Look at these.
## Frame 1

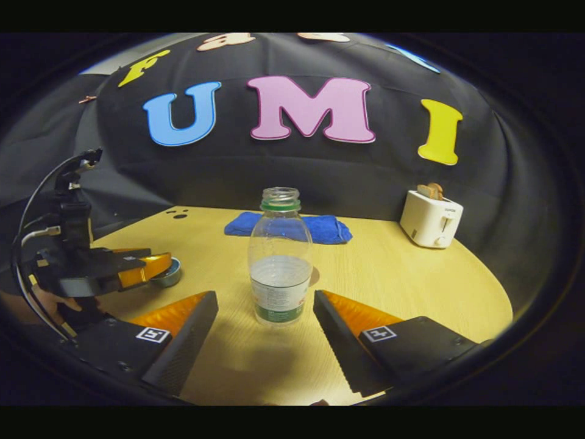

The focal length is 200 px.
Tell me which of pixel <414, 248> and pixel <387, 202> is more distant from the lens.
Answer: pixel <387, 202>
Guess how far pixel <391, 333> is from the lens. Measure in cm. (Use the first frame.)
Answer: ~7.5 cm
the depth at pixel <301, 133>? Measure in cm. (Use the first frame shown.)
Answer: ~54.2 cm
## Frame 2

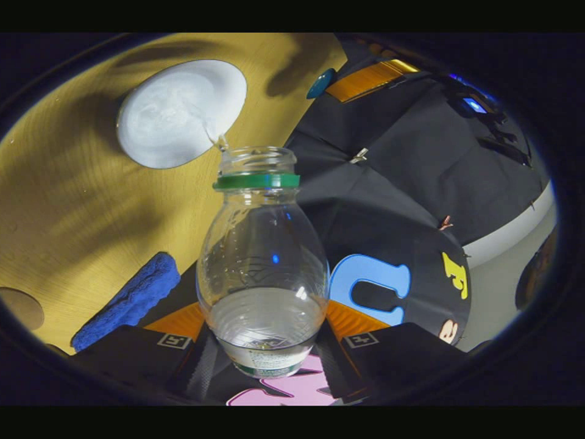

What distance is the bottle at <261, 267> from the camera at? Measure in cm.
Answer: ~7.5 cm
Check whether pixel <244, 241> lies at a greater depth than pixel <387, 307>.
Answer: no
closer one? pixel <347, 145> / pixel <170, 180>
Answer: pixel <170, 180>
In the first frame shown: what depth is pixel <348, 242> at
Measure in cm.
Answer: ~55.0 cm
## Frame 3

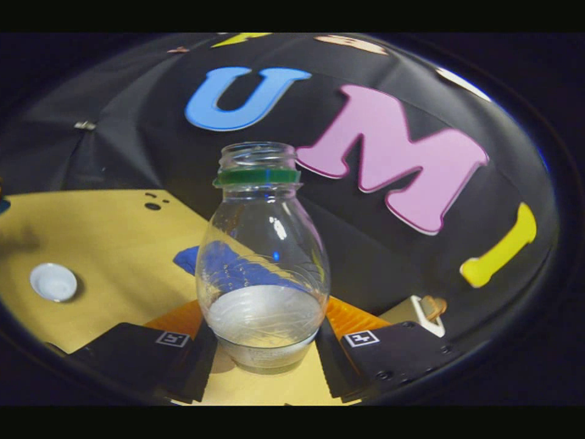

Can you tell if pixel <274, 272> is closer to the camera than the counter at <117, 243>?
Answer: yes
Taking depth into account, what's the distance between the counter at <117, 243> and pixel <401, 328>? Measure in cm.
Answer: ~48.9 cm
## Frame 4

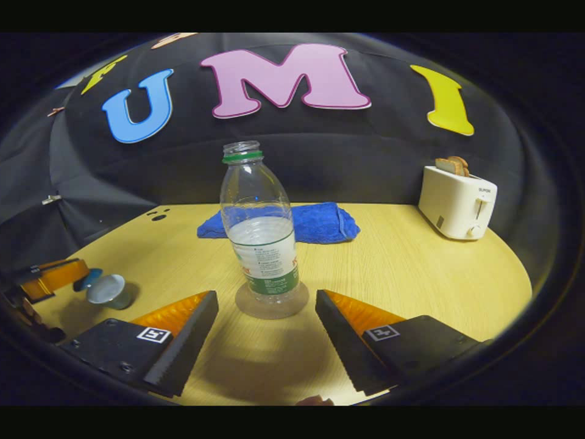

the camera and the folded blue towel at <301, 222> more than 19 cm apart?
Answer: yes
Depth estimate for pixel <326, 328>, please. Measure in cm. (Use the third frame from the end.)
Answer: ~9.3 cm
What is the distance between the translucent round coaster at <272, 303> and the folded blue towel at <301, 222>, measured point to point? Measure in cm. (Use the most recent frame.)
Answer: ~25.3 cm
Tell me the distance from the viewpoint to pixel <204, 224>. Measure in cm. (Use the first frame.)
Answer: ~63.3 cm
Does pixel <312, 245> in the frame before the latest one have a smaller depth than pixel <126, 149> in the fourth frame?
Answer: yes
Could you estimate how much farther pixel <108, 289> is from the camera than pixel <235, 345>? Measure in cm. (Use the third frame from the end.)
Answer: ~12.2 cm
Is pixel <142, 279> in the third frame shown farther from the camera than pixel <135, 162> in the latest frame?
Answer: no
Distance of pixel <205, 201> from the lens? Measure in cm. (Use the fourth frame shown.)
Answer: ~62.1 cm
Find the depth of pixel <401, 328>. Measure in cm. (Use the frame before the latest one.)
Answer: ~7.5 cm
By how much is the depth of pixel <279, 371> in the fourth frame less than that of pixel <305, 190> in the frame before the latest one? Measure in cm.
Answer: 28.3 cm
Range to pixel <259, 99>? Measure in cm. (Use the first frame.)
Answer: ~48.1 cm
